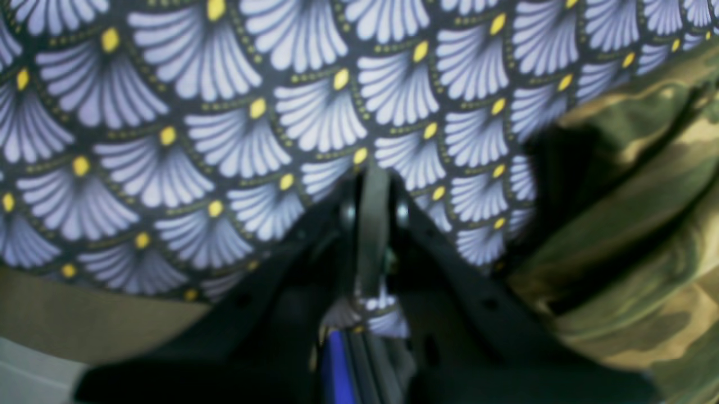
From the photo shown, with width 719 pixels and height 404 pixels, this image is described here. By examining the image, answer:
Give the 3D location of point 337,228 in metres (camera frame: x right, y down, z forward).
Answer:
(-0.008, 0.007, 0.090)

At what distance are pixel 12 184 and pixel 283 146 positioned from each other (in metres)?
0.082

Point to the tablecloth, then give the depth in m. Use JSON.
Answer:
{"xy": [224, 112], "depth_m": 0.093}

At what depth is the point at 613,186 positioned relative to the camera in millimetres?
125

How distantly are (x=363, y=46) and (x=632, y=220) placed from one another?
125 mm

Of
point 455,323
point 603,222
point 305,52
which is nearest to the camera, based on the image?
point 455,323

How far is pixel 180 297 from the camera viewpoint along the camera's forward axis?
11.9cm

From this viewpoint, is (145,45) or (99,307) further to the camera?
(99,307)

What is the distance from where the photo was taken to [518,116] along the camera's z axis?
0.112 meters

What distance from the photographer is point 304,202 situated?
4.37 inches

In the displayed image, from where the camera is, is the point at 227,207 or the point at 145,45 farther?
the point at 227,207

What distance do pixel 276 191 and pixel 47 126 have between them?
0.066 m

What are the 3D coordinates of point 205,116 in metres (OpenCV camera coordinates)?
(-0.049, -0.027, 0.093)

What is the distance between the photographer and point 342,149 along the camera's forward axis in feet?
0.344

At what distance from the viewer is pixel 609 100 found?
115 millimetres

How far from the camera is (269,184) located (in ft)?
0.346

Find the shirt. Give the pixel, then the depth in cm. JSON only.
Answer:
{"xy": [635, 224], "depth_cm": 12.2}

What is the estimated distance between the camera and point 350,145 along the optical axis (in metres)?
0.105

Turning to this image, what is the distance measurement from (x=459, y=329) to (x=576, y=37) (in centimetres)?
10.6
